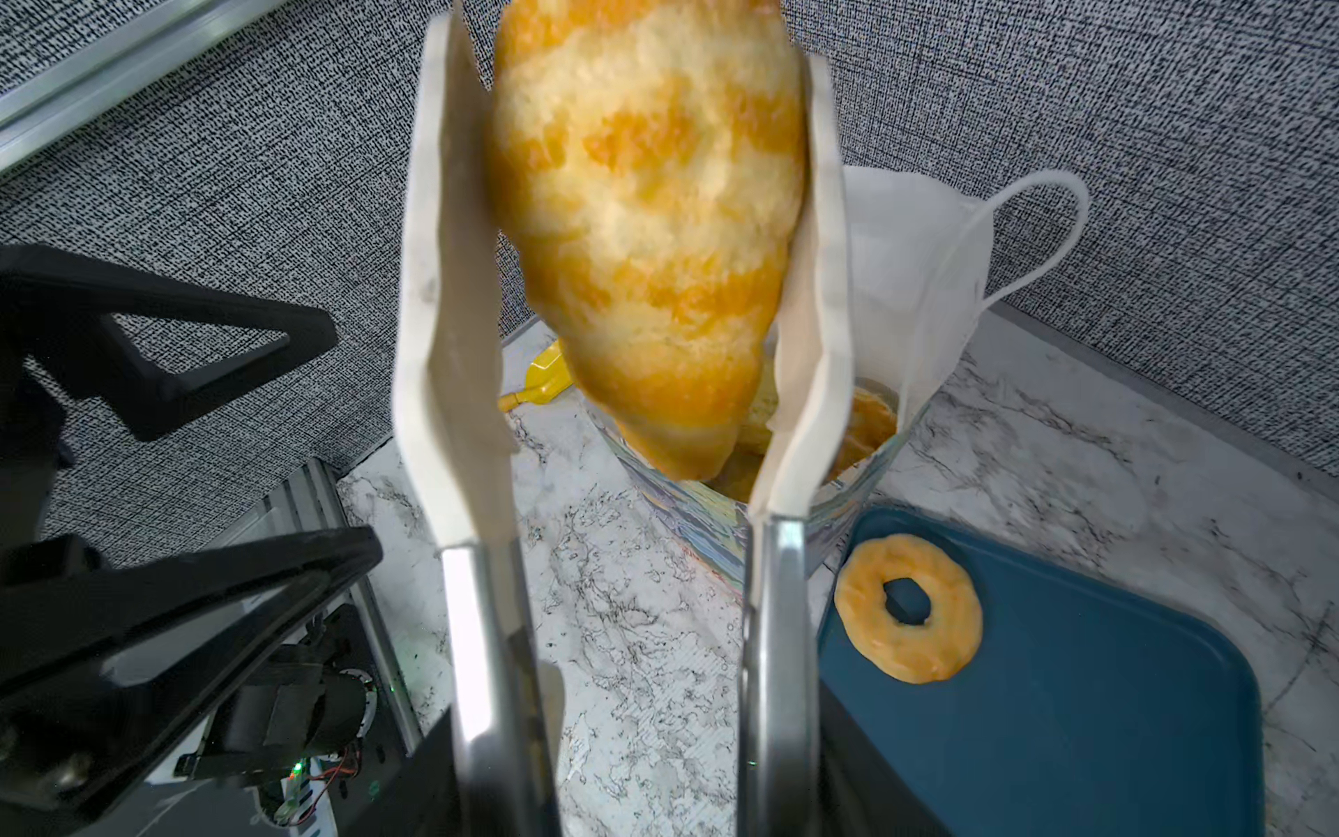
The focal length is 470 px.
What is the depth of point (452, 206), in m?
0.074
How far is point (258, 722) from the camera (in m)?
0.351
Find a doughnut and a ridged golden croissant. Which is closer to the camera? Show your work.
Doughnut: pixel (927, 652), depth ≈ 35.4 cm
Ridged golden croissant: pixel (648, 100), depth ≈ 7.6 cm
Depths: 7.6 < 35.4
Closer: ridged golden croissant
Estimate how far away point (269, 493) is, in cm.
62.9
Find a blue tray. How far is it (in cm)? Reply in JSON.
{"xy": [1095, 727], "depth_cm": 33.2}
